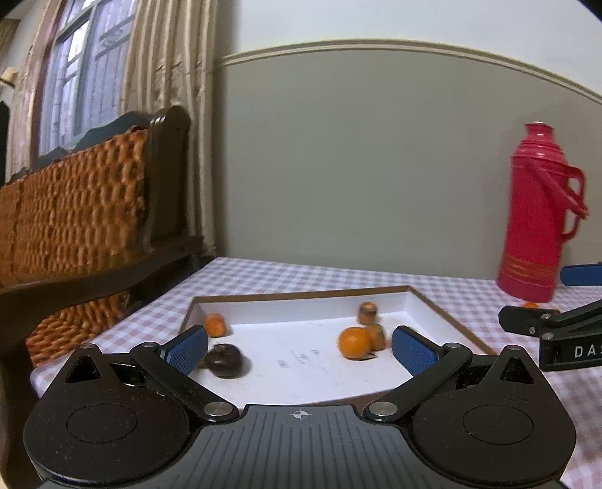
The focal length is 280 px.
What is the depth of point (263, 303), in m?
0.39
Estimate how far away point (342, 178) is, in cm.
63.0
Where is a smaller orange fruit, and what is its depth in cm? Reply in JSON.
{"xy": [354, 340], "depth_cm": 30.8}
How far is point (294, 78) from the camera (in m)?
0.59
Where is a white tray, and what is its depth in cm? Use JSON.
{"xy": [287, 335], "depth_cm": 36.6}
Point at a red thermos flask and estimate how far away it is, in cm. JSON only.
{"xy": [531, 177], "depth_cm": 39.2}
